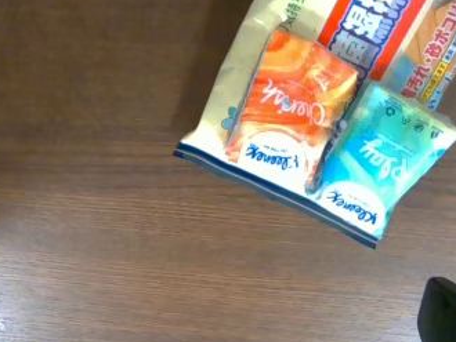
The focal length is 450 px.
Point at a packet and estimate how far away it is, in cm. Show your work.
Position in the image: (397, 138)
Opposite edges: (345, 218), (416, 103)
Size in the image = √((416 - 345)² + (218 - 103)²) = 135 px
Physical size ≈ 7.1 cm
Depth = focal length × physical size / size in the image = 450 × 7.1 / 135 = 23.7 cm
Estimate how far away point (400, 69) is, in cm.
25.2
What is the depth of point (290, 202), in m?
0.26
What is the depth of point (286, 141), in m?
0.24
